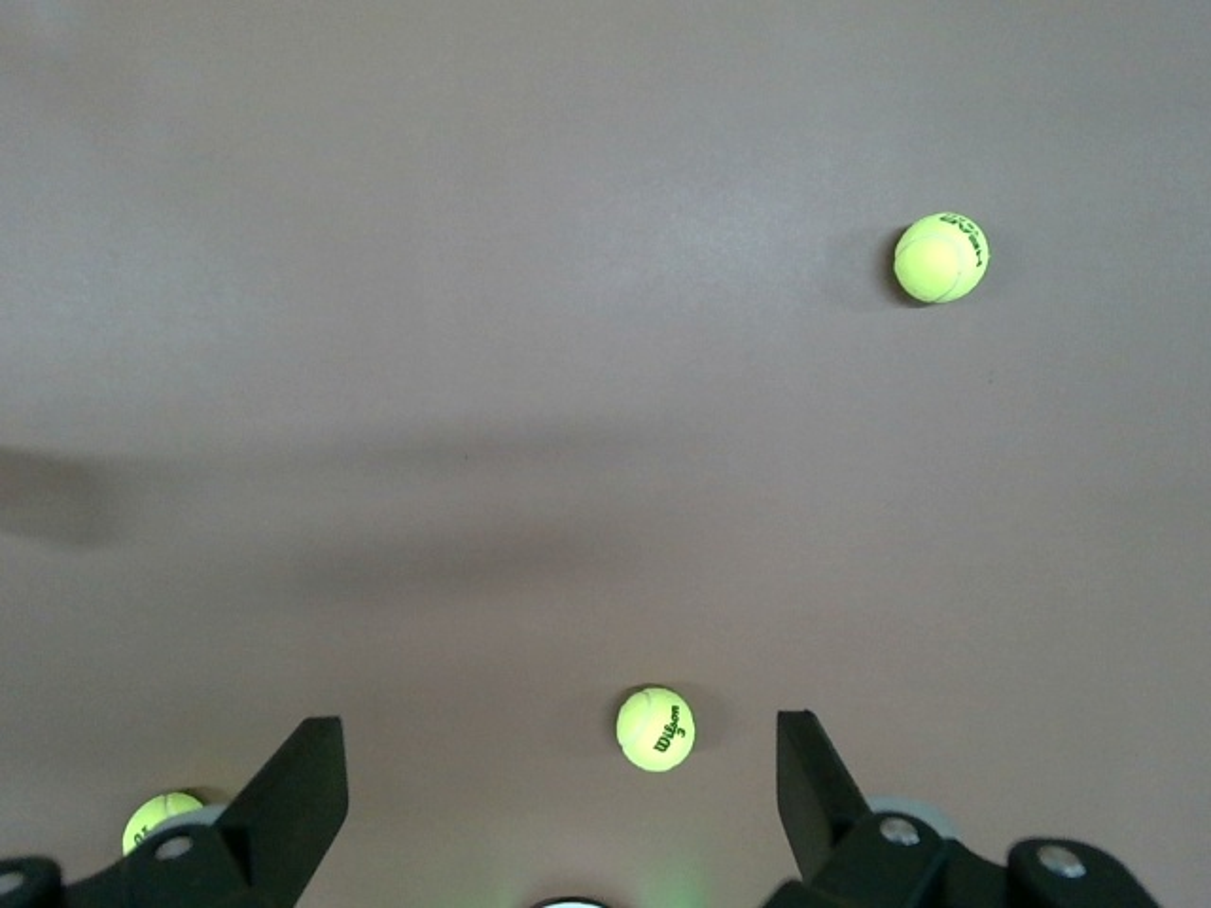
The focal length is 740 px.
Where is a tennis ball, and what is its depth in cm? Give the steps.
Position in the image: (943, 246)
Edge pixels: (910, 227), (971, 288)
Size in pixels = sqrt((971 - 910)**2 + (288 - 227)**2) = 86 px
Real size ~ 6.6 cm
Distance from the camera = focal length * real size / size in pixels = 740 * 6.6 / 86 = 56.8 cm
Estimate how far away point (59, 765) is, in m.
0.697
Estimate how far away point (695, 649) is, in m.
0.661
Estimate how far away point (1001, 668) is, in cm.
65.8
